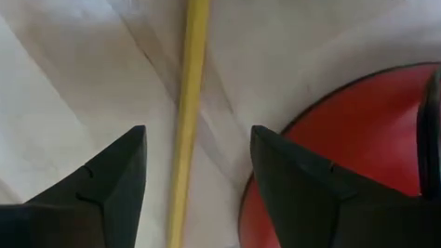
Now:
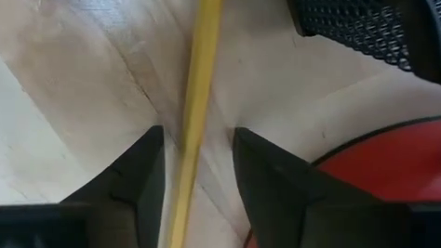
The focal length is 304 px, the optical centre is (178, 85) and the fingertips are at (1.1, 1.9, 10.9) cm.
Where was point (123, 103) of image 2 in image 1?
[126, 66]
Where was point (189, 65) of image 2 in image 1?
[185, 26]
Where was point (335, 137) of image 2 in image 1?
[318, 90]
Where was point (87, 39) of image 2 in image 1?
[91, 6]
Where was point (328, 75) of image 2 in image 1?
[311, 30]
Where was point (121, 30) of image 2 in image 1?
out of view
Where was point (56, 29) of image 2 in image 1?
out of view
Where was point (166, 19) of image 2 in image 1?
out of view
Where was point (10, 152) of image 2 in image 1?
[21, 123]
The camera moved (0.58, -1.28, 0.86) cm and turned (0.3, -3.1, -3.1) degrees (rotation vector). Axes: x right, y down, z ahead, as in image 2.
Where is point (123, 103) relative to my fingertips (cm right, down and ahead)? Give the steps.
Same point in image 1: (126, 66)
Lens distortion: small
With the camera's turn undone = (126, 66) rotated by (-0.3, 3.1, 3.1) degrees = (144, 65)
Parallax in y = 65 - 103 = -38 px
Pixels from centre = 65 - 85 = -20 px
Depth = (focal length * move down - pixels from centre * move ahead) / parallax = (304 * (-1.28) - (-20) * 0.86) / (-38) = (-389.12 - (-17.2)) / (-38) = -371.92 / (-38) = 9.8 cm
Right of the camera = (x - centre x) * depth / focal length = (123 - 178) * 9.8 / 304 = -1.8 cm
Down from the camera = (y - centre y) * depth / focal length = (103 - 85) * 9.8 / 304 = 0.6 cm
From the fingertips = (right, down, depth) - fingertips = (-1.8, 0.6, 9.8) - (1.1, 1.9, 10.9) = (-2.9, -1.3, -1.1) cm
Between the fingers? maybe
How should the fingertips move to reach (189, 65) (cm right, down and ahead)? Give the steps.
Same point in image 1: (185, 26)
Lens distortion: small
With the camera's turn undone = (185, 26) rotated by (-0.3, 3.1, 3.1) degrees = (205, 28)
Parallax in y = 28 - 65 = -37 px
Pixels from centre = 28 - 85 = -57 px
Depth = (focal length * move down - pixels from centre * move ahead) / parallax = (304 * (-1.28) - (-57) * 0.86) / (-37) = (-389.12 - (-49.02)) / (-37) = -340.1 / (-37) = 9.2 cm
Right of the camera = (x - centre x) * depth / focal length = (189 - 178) * 9.2 / 304 = 0.3 cm
Down from the camera = (y - centre y) * depth / focal length = (65 - 85) * 9.2 / 304 = -0.6 cm
From the fingertips = (right, down, depth) - fingertips = (0.3, -0.6, 9.2) - (1.1, 1.9, 10.9) = (-0.8, -2.5, -1.7) cm
Between the fingers? no
